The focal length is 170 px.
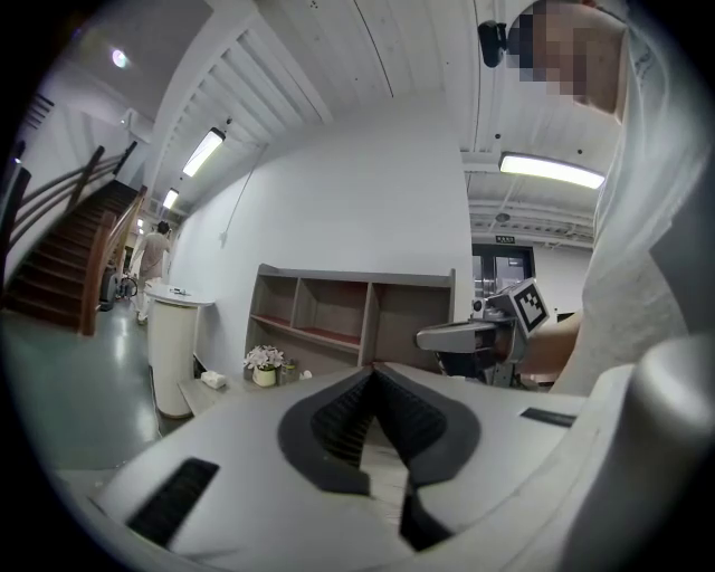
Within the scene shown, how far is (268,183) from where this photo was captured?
1.224 metres

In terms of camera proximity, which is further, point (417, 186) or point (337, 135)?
point (337, 135)

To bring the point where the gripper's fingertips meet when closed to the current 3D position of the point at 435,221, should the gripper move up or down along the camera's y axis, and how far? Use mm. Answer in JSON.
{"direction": "up", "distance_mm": 291}

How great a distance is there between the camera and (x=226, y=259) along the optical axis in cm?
120.5

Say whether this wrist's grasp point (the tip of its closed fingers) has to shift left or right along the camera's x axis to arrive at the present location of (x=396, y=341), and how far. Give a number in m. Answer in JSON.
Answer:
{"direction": "right", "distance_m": 0.109}

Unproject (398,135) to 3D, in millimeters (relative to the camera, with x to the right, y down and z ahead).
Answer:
(208, -866, 812)

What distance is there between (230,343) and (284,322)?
673mm

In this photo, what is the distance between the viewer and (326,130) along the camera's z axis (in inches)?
43.90

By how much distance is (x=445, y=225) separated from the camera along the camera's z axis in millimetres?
609

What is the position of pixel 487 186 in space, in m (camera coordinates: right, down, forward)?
(1.527, -1.167, 1.634)

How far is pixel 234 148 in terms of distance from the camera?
4.787ft

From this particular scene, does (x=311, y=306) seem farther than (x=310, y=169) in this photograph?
No

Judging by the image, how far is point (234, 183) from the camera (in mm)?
1625

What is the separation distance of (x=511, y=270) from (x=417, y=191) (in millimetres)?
2946

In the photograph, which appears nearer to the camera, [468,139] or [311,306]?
[311,306]

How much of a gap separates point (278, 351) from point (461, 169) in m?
1.224

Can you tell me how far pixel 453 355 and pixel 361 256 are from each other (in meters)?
0.582

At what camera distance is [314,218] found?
0.889 metres

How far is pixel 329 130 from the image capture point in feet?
3.618

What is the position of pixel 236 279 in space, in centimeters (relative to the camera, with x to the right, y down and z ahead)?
(-93.2, -0.7, 106.9)

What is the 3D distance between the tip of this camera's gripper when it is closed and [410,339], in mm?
503

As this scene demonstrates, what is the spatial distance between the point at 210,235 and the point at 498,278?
4274mm

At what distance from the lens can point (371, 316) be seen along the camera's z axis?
0.538 meters

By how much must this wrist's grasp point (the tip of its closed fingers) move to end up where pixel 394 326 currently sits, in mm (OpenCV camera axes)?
(106, 113, 483)

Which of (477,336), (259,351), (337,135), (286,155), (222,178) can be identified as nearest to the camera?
(477,336)

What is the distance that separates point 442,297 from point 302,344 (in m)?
0.624

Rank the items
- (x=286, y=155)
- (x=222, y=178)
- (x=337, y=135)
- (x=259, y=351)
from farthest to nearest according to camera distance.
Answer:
(x=222, y=178)
(x=286, y=155)
(x=337, y=135)
(x=259, y=351)
